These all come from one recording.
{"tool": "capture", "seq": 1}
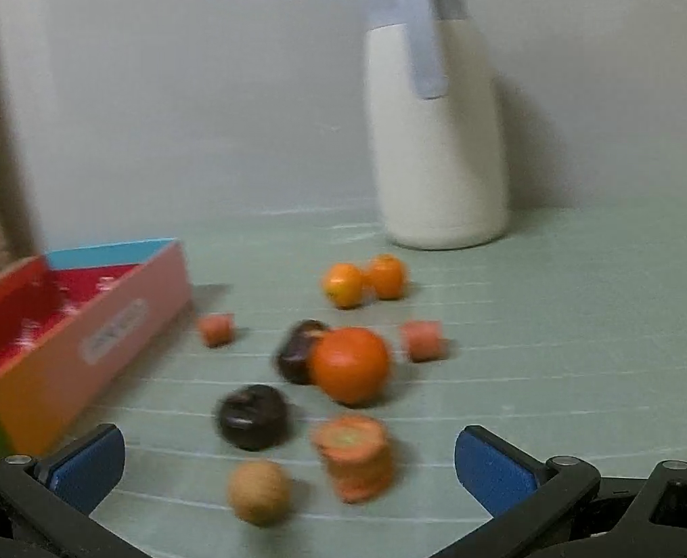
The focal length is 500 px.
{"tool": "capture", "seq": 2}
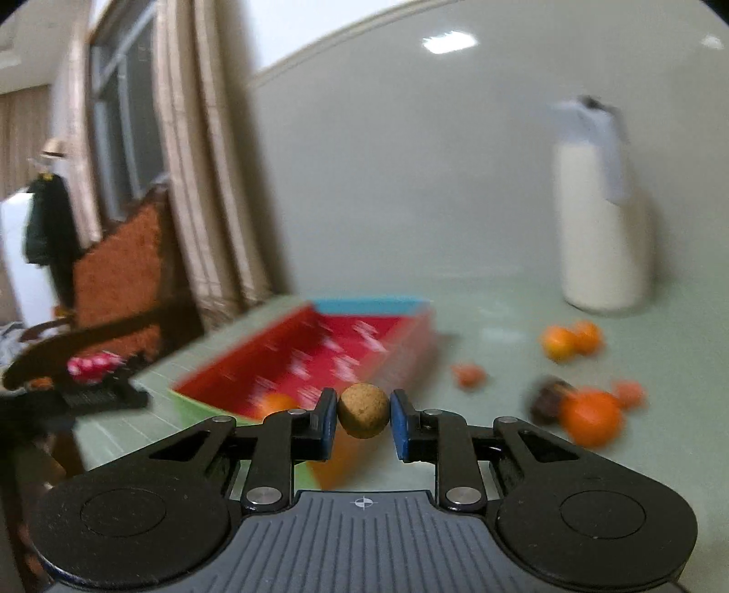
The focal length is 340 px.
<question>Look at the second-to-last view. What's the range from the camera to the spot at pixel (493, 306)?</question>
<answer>about 34.6 cm</answer>
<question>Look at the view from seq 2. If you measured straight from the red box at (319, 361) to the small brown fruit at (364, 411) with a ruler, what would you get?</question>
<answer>about 29.7 cm</answer>
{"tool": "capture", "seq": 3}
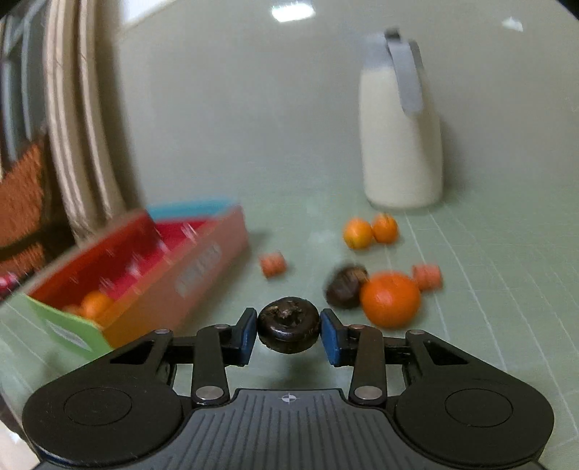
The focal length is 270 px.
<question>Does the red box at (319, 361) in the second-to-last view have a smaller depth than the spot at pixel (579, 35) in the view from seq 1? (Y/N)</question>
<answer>Y</answer>
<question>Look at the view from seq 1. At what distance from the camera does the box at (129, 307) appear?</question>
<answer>about 33.3 cm</answer>
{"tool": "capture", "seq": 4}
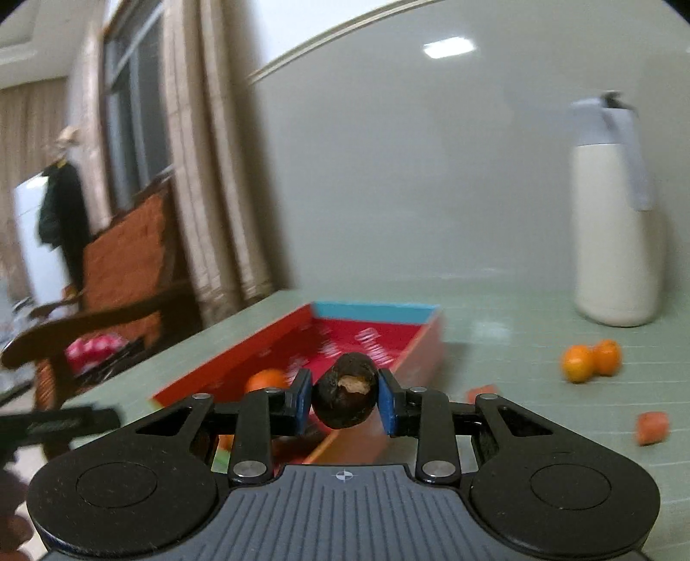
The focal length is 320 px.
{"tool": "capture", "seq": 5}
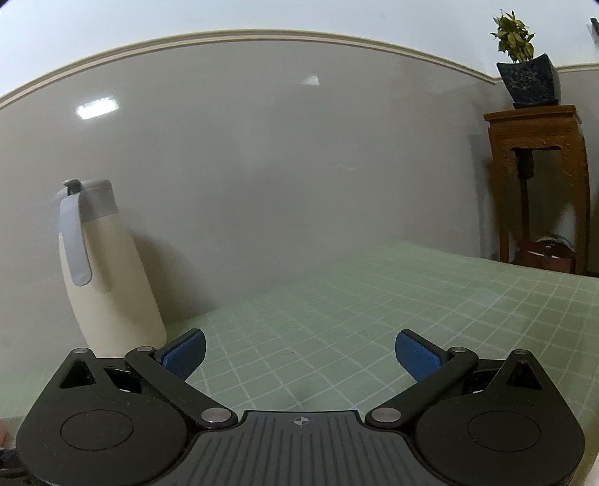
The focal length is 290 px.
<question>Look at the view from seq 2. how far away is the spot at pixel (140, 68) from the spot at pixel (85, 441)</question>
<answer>about 165.4 cm</answer>
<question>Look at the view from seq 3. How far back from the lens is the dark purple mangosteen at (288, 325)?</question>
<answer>about 12.0 cm</answer>
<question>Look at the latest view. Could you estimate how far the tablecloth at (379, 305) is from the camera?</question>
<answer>about 39.2 cm</answer>
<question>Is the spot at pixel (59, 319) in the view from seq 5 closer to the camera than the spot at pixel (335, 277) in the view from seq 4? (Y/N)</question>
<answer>Y</answer>
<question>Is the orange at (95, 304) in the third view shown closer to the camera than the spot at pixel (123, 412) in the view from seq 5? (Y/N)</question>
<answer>N</answer>
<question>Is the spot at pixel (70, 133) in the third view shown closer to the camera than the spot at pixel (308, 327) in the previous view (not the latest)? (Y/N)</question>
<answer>N</answer>
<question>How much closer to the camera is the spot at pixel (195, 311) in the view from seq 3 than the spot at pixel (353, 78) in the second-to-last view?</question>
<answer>27.9 cm</answer>
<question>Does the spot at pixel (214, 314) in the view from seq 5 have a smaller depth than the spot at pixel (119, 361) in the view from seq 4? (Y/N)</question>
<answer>Y</answer>
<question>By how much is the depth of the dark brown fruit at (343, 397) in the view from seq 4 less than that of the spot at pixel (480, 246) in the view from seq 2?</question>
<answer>43.2 cm</answer>
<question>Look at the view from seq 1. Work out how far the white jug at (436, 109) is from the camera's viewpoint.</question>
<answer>about 41.0 cm</answer>
